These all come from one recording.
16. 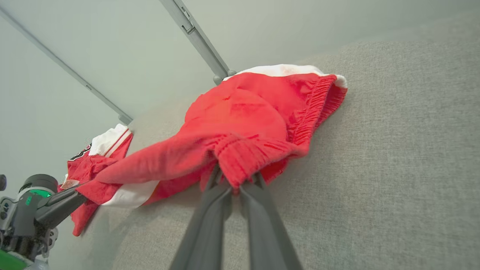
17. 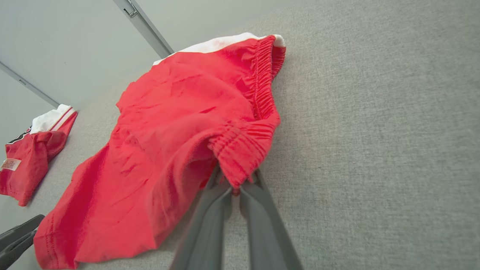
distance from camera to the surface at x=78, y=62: 85.8 cm
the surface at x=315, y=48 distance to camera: 20.8 cm
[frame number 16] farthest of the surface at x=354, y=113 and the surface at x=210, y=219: the surface at x=354, y=113
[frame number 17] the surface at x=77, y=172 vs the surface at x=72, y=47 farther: the surface at x=72, y=47
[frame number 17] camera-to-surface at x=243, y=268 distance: 12.5 cm
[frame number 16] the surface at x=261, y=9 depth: 54.7 cm
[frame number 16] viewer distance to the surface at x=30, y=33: 94.5 cm
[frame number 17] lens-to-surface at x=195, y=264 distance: 5.5 cm
